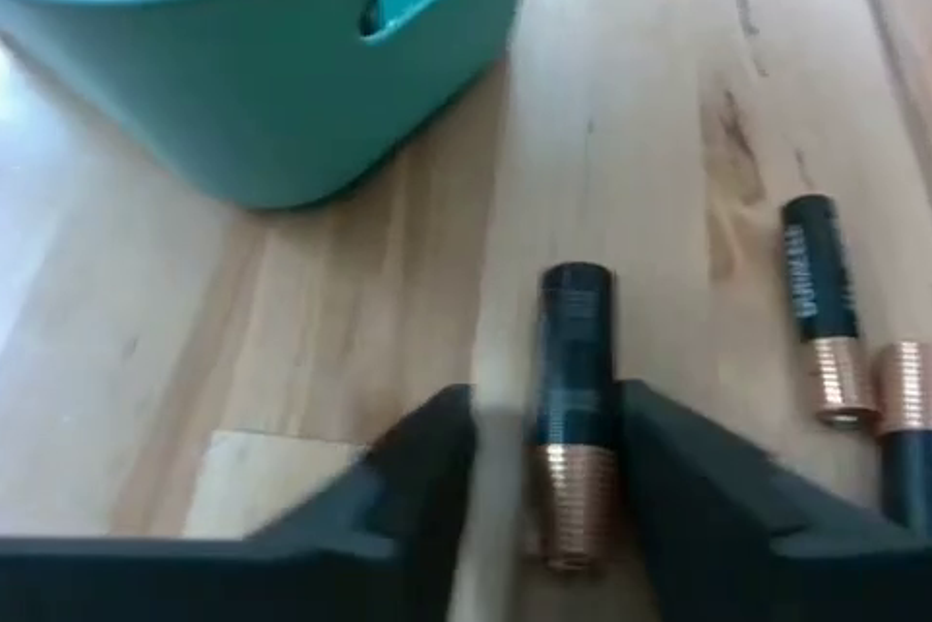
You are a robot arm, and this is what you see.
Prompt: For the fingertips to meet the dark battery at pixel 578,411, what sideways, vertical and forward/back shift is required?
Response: right by 1 millimetre / up by 15 millimetres / back by 25 millimetres

